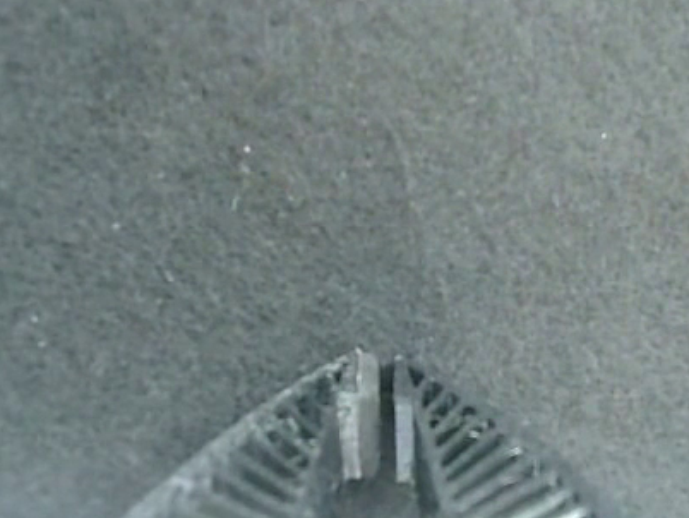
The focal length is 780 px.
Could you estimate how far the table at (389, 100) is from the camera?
Relative to the camera, the table at (389, 100) sits at a depth of 5.7 inches.
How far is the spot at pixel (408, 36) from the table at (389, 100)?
A straight line from the spot at pixel (408, 36) to the table at (389, 100) would be 0.5 inches long.
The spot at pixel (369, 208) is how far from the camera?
The spot at pixel (369, 208) appears at a camera distance of 5.6 inches.
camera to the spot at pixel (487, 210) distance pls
The z-distance from the camera to the spot at pixel (487, 210) is 5.6 inches.
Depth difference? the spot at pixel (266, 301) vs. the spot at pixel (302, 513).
From the viewpoint, the spot at pixel (266, 301) is farther than the spot at pixel (302, 513) by approximately 1.9 inches.
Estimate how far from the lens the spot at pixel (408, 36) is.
Seen from the camera, the spot at pixel (408, 36) lies at a depth of 5.7 inches.
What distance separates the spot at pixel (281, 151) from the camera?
The spot at pixel (281, 151) has a depth from the camera of 5.7 inches.
